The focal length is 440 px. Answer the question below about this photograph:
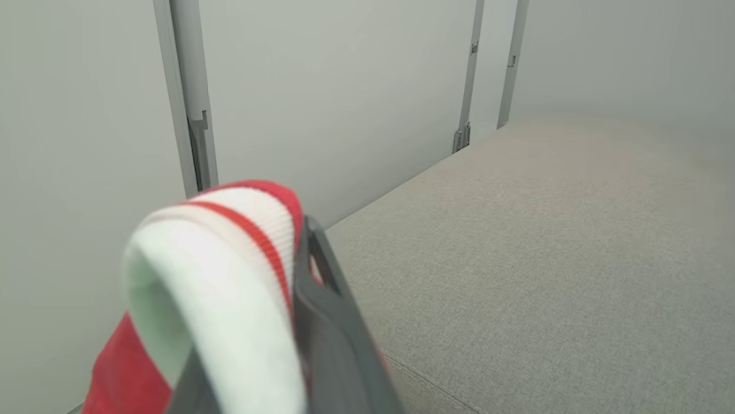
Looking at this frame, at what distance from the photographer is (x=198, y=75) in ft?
2.237

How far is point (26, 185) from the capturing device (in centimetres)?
50.4

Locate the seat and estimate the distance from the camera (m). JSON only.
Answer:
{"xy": [568, 293], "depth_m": 0.525}

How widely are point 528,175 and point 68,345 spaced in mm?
814

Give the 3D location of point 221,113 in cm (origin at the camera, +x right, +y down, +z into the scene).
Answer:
(-25.7, -16.9, 74.4)

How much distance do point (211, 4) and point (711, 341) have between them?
2.523 ft

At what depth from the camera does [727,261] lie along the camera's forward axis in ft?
1.987

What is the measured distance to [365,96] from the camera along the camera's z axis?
110.0 centimetres

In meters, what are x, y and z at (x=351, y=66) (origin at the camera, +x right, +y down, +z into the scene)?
(-0.037, -0.327, 1.015)

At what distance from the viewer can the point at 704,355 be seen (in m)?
0.463

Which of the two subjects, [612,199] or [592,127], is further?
[592,127]

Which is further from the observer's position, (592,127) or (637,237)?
(592,127)

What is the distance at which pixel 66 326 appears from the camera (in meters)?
0.605

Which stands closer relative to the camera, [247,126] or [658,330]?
[658,330]

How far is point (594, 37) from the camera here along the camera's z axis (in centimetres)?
129.2

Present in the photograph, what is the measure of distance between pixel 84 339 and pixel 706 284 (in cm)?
85.7

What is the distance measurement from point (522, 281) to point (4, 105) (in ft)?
2.163

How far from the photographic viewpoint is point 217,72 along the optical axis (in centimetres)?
70.9
